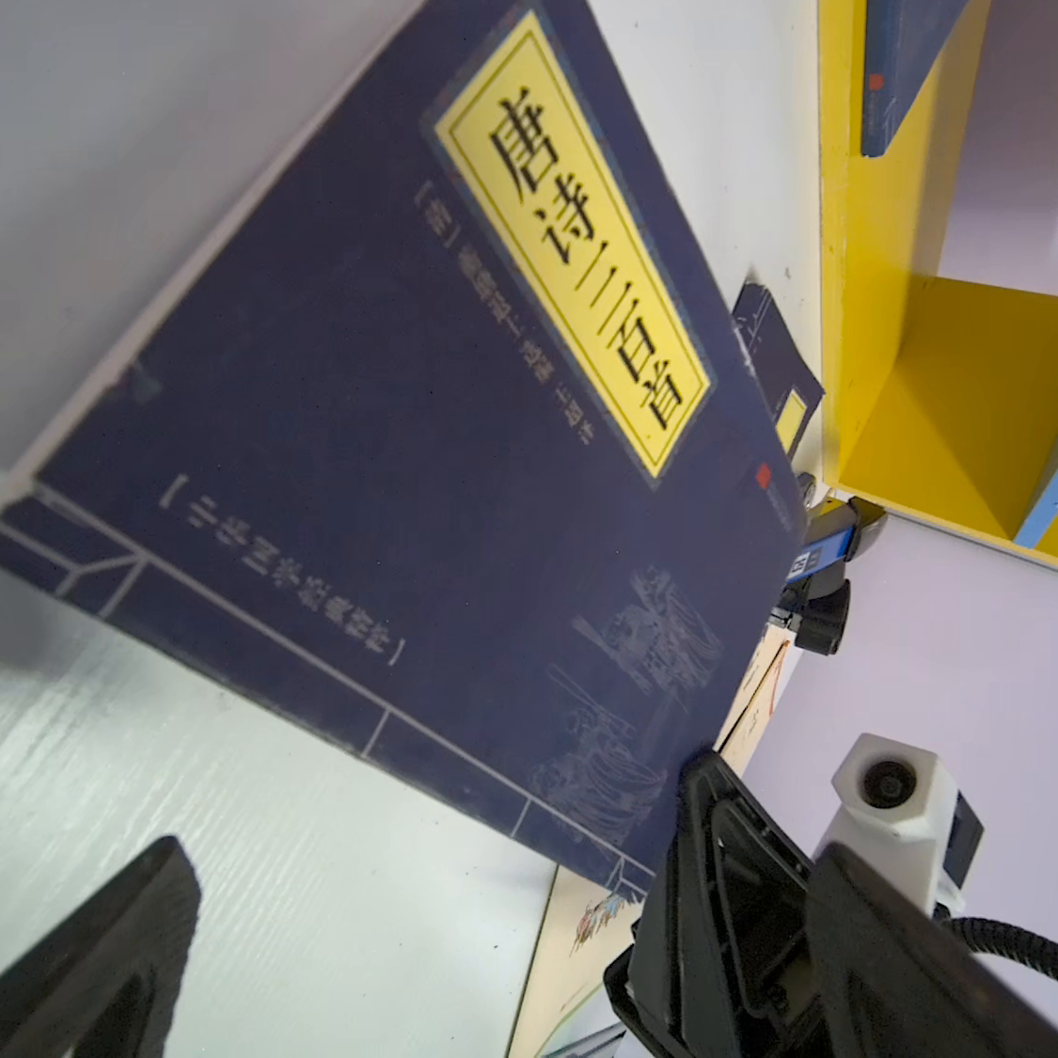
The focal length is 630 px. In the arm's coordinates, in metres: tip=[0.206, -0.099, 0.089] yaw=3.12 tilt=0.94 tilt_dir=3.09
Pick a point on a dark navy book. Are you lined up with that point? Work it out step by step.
Dark navy book: pixel (411, 476)
Going straight down, the gripper lands at: (374, 773)
Offset right in the picture ≈ 0.020 m
Offset up in the picture ≈ 0.043 m
Picture right, in the arm's axes = (cos(yaw), sin(yaw)) = (cos(3.12), sin(3.12)) = (-1.000, 0.022)
Picture up, in the arm's axes = (-sin(yaw), cos(yaw)) = (-0.022, -1.000)
Move = offset right × picture right + offset up × picture up = 0.020 × (-1.000, 0.022) + 0.043 × (-0.022, -1.000) = (-0.021, -0.043) m
Target = tip + move = (0.206, -0.099) + (-0.021, -0.043) = (0.185, -0.142) m
Distance to move = √((-0.021)² + (-0.043)²) = 0.048 m
Lined up (within 0.02 m)? 0.048 ≥ 0.02, so no
